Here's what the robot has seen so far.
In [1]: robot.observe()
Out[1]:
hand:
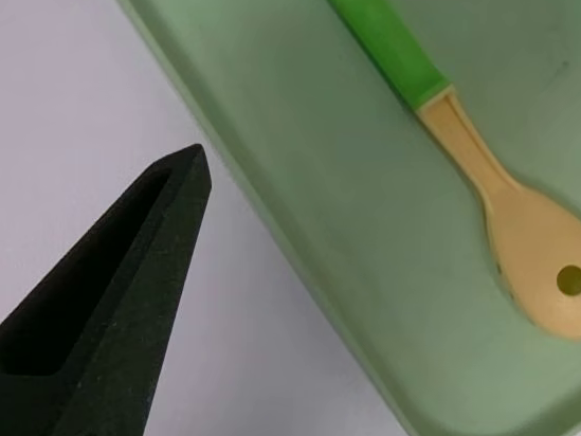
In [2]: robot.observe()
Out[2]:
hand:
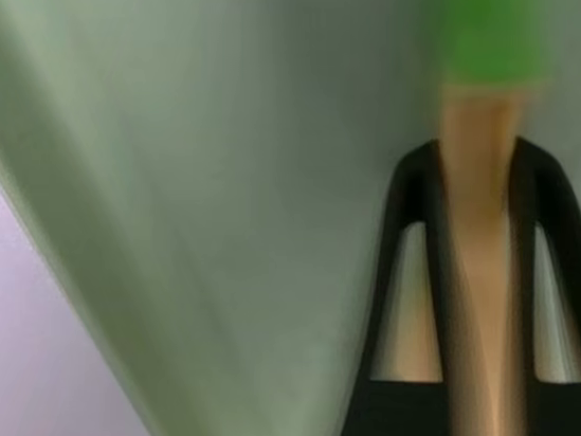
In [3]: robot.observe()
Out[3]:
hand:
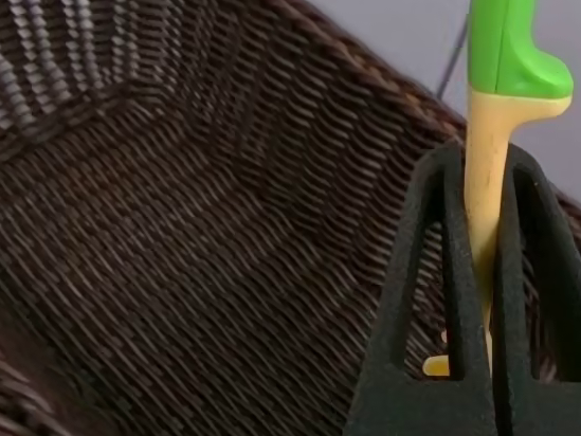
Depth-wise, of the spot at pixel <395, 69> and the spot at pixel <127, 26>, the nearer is the spot at pixel <395, 69>.
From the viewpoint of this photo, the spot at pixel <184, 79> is 15 inches away.
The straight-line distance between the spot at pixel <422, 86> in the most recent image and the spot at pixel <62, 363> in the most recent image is 7 inches.
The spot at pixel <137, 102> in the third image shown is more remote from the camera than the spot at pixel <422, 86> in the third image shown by 4 inches.
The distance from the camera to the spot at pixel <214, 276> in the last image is 13 inches.
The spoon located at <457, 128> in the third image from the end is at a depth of 9 inches.
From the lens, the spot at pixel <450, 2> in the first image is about 9 inches away.
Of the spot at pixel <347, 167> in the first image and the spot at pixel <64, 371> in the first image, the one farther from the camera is the spot at pixel <347, 167> in the first image.
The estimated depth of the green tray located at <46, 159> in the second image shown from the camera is 5 inches.
